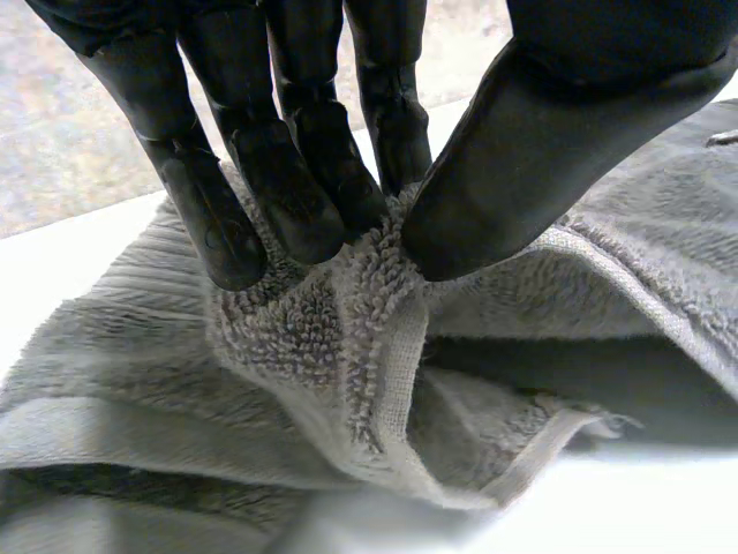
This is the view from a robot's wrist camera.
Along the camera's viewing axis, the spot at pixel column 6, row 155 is 55.6 cm out.
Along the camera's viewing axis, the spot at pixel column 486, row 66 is 84.9 cm out.
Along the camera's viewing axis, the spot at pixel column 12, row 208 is 57.6 cm out.
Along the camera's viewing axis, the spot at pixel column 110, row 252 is 49.1 cm out.
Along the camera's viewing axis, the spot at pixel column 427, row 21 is 76.2 cm out.
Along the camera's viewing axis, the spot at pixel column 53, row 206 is 59.7 cm out.
